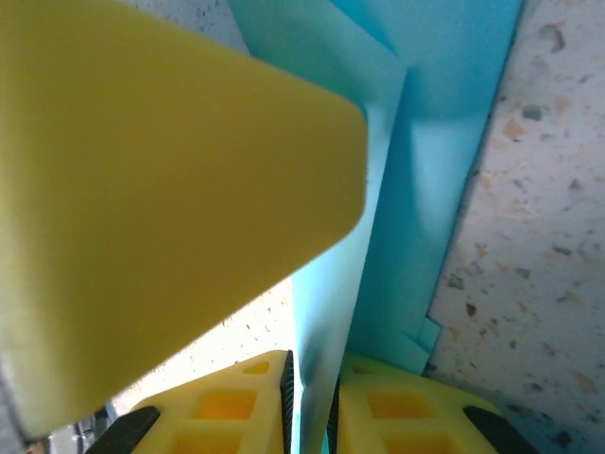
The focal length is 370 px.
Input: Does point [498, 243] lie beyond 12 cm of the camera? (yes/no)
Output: no
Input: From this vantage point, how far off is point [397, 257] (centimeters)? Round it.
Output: 8
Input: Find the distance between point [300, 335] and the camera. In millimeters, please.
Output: 98
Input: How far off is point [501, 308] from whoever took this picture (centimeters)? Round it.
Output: 6
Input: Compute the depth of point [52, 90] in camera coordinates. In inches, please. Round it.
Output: 1
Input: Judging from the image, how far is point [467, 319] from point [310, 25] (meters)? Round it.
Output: 0.07
